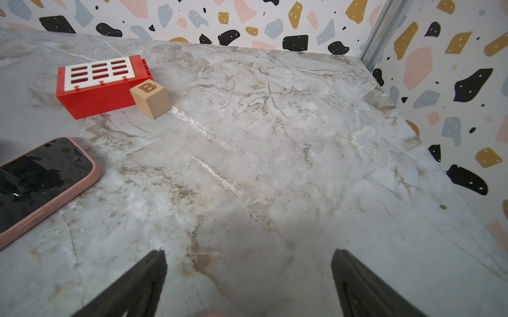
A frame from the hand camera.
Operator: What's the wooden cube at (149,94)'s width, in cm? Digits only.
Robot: 4.1
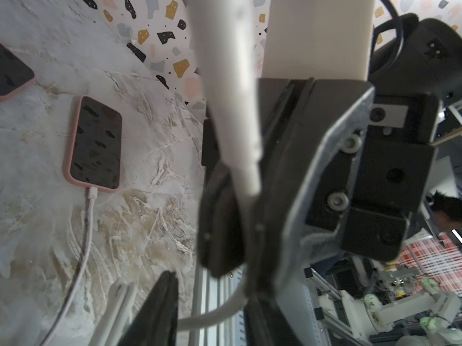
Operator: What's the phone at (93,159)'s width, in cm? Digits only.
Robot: 7.1
